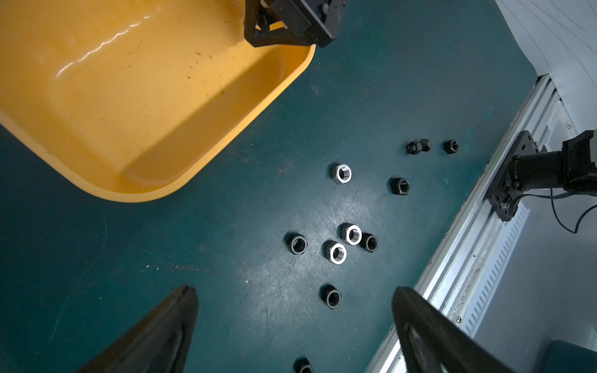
is pixel (313, 168) nearer to camera compared to pixel (499, 196)
a. Yes
b. No
=> a.
Which is nearer to the camera, would you say: pixel (369, 258) or pixel (63, 320)?
a. pixel (63, 320)
b. pixel (369, 258)
=> a.
If you measured from the camera, how much farther would pixel (432, 84) be than pixel (346, 129)?
a. 0.071m
b. 0.133m
c. 0.249m
d. 0.466m
=> a.
